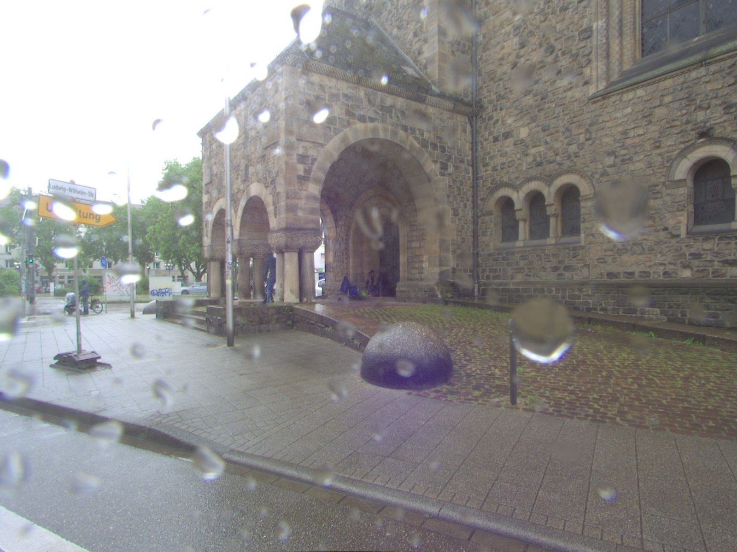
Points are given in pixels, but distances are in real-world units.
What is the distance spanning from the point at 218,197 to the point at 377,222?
6.22 meters

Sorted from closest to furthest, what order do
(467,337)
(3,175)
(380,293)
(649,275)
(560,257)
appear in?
(3,175), (467,337), (649,275), (560,257), (380,293)

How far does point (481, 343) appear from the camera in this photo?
328 inches

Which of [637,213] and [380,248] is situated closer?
[637,213]

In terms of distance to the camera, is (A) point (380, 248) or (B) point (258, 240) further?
(A) point (380, 248)

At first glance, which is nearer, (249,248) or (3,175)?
(3,175)

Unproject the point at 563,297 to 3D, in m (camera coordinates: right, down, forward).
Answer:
(5.43, 0.59, 12.94)

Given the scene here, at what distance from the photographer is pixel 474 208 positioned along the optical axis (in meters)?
15.5

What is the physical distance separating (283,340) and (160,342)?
2.73m

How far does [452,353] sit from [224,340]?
5250mm

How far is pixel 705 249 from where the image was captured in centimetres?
1046

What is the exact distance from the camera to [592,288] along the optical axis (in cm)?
1236

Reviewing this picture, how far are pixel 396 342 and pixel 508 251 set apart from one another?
961 cm

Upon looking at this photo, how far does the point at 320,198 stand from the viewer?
1193 centimetres

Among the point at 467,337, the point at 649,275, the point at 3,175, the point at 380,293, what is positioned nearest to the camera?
the point at 3,175

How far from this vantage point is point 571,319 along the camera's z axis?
10588mm

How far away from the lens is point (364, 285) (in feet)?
60.1

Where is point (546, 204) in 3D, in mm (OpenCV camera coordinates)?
(5175, -2002, 13531)

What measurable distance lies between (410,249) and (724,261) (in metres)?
8.29

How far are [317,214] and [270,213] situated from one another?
1.31m

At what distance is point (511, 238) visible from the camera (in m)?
14.9

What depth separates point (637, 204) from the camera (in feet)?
38.0

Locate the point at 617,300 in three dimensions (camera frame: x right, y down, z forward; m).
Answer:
(6.31, 0.60, 11.84)
